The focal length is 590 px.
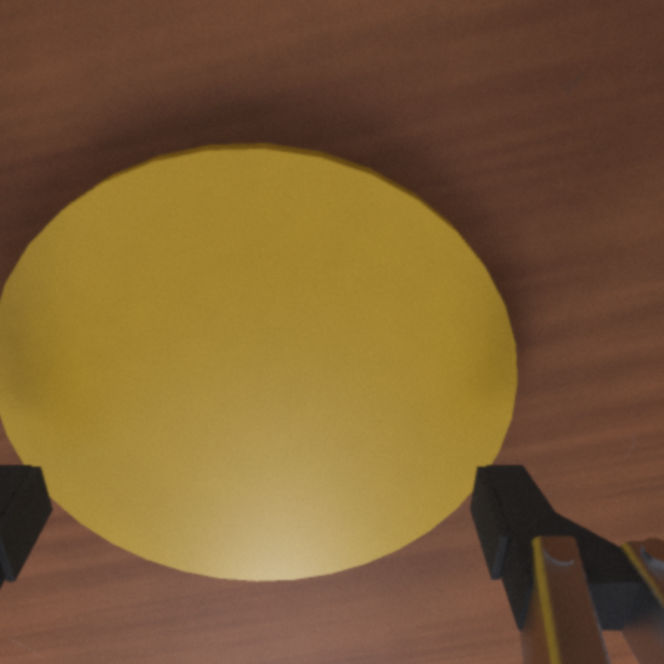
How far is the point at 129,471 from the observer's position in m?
0.122

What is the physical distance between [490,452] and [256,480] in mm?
49

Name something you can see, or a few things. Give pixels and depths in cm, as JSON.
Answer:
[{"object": "coaster", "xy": [254, 362], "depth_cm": 11.0}]

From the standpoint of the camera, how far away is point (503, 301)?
0.111 metres

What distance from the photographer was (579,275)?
4.27 inches

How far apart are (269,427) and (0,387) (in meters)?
0.051

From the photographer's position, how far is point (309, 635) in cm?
15.8

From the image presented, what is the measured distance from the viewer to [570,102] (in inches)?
3.67

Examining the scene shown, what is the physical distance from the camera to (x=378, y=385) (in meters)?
0.114

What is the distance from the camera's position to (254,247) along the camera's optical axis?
0.325 feet

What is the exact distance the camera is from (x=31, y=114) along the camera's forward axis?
9.1 cm

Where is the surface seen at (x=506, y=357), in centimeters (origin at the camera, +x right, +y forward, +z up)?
(3.3, 11.2, -0.5)

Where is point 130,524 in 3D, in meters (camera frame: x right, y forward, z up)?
(-0.044, 0.130, -0.042)

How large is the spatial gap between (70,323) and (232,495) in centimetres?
4.9
